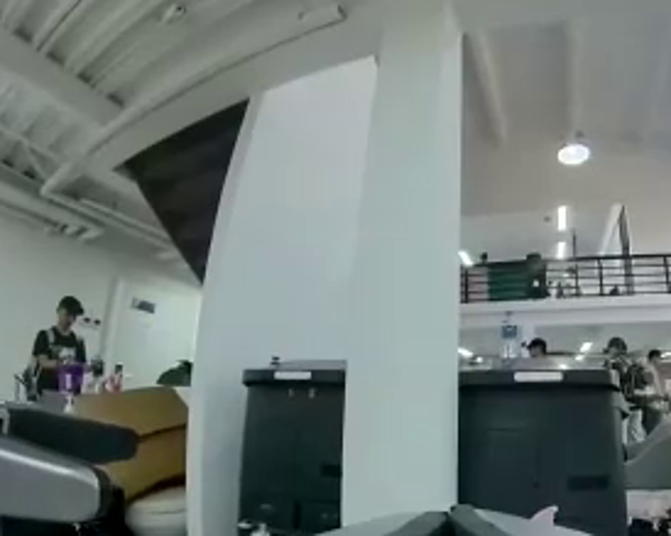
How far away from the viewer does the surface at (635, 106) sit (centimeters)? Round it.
Estimated at 432 centimeters.
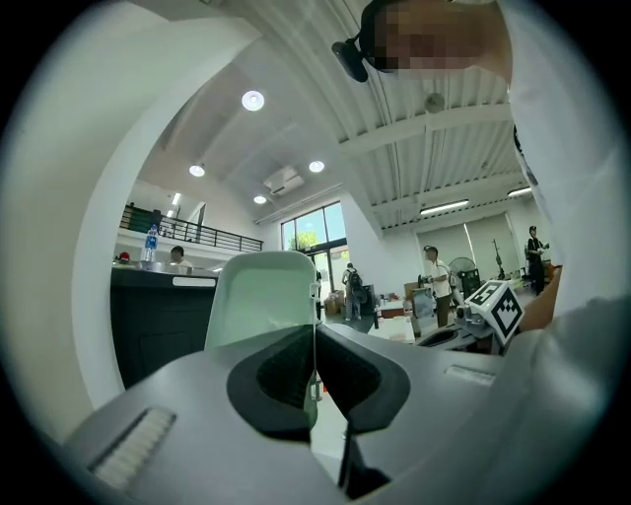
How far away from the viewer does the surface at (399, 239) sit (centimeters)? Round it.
Estimated at 464 centimeters.
